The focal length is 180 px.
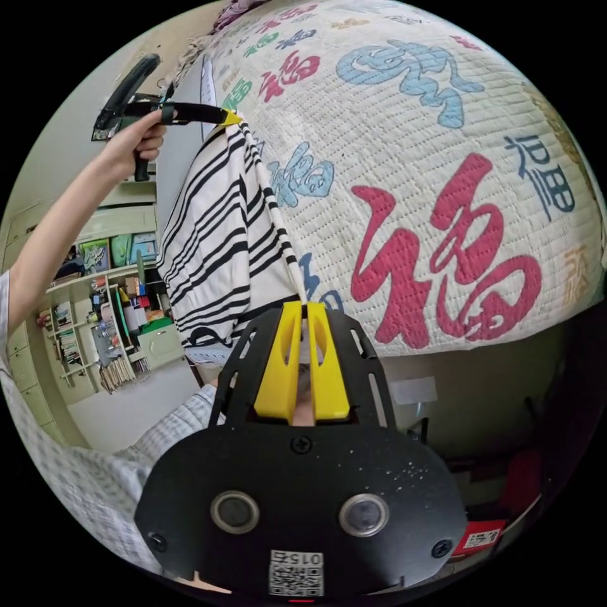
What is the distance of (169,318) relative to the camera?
1.93 m

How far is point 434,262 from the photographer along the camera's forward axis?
12.1 centimetres

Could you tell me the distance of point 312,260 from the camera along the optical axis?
0.590 feet

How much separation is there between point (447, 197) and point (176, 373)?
10.147 ft

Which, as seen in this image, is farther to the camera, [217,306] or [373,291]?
[217,306]

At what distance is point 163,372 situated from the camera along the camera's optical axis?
200.6 cm

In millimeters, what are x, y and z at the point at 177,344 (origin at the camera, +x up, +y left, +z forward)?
(-428, 1510, 1780)

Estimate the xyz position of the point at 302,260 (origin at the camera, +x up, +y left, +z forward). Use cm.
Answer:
(5.0, 0.3, 18.5)

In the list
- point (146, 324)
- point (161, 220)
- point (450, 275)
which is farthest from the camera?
point (146, 324)

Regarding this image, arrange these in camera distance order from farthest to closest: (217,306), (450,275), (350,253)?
(217,306) > (350,253) > (450,275)

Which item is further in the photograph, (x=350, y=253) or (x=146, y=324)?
(x=146, y=324)

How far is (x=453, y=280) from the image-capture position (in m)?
0.11

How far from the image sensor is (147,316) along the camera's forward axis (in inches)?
68.51

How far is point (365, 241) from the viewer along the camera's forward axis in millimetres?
148

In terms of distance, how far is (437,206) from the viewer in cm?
10.7

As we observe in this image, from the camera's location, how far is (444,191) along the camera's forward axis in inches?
3.87

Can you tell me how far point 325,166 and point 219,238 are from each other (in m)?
0.18

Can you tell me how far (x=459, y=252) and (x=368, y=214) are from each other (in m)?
0.09

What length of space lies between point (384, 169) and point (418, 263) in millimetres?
89

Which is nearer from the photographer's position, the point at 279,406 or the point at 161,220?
the point at 279,406

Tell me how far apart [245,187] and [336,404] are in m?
0.26

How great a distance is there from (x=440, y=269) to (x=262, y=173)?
214 mm

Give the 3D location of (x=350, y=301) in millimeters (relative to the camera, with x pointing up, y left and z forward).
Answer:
(7, -44, 169)
